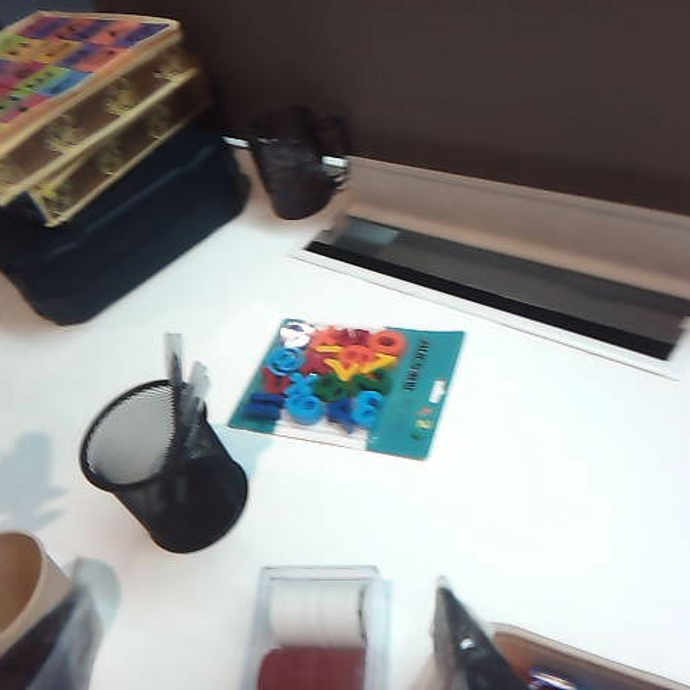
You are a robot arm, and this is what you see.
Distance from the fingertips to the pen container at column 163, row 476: 33.5 cm.
